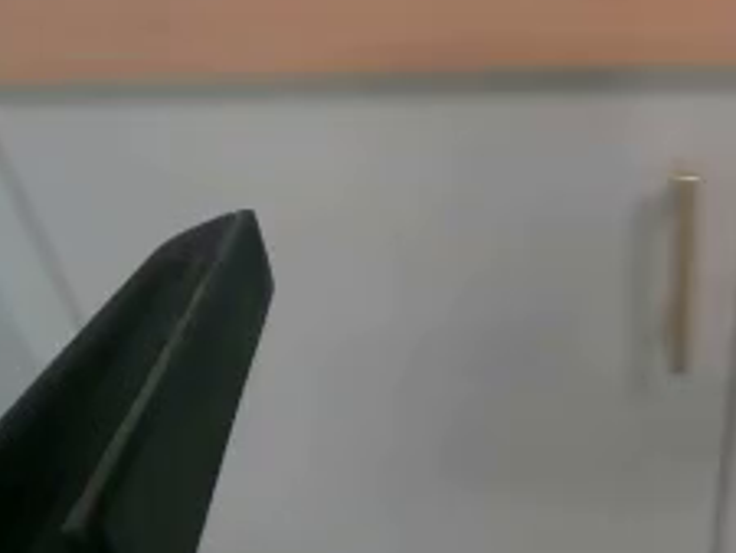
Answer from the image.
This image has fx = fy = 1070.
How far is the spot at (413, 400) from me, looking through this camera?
62.2 centimeters
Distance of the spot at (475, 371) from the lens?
59.8 centimeters
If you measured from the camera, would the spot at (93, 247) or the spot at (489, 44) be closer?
the spot at (489, 44)
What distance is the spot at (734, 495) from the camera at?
64.9 centimeters
